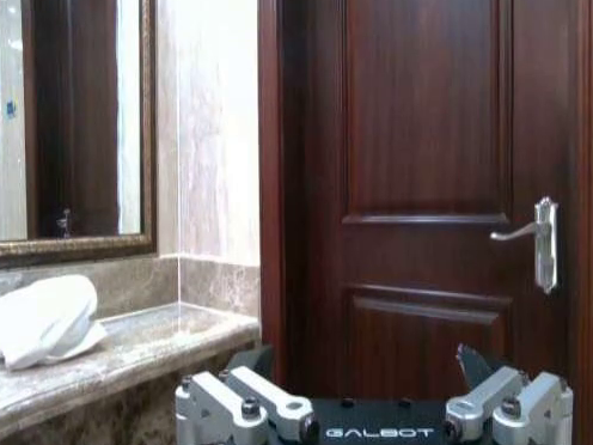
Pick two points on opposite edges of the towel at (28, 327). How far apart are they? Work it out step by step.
Real span ≈ 15.6 cm
Endpoints: (19, 290), (38, 364)
Span in the image = √((38 − 19)² + (364 − 290)²) = 76 px
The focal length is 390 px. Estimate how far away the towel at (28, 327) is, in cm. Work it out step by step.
Depth = focal length × real span ÷ span in the image = 390 × 15.6 ÷ 76 = 80.1 cm
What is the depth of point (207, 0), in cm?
119.1
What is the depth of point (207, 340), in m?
0.912
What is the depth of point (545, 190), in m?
0.783
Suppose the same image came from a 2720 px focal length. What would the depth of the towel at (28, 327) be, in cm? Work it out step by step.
Depth = focal length × real span ÷ span in the image = 2720 × 15.6 ÷ 76 = 558.3 cm
